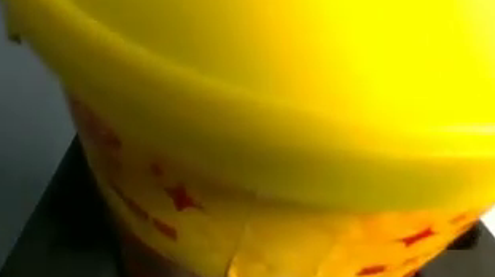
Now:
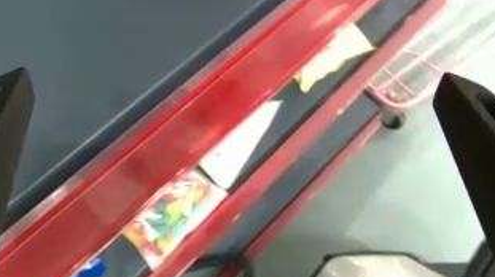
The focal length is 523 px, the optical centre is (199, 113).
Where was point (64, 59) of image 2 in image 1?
out of view
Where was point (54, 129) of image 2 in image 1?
out of view
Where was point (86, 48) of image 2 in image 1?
out of view
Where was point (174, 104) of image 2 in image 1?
out of view
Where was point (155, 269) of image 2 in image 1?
out of view
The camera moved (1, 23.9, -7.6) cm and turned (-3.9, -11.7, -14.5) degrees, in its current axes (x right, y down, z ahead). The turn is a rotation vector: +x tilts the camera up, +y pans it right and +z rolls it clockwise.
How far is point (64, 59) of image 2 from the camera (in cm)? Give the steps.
In image 1: out of view, so can't triangulate
Estimated depth ≈ 24.1 cm
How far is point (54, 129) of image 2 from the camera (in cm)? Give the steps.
In image 1: out of view, so can't triangulate
Estimated depth ≈ 22.5 cm
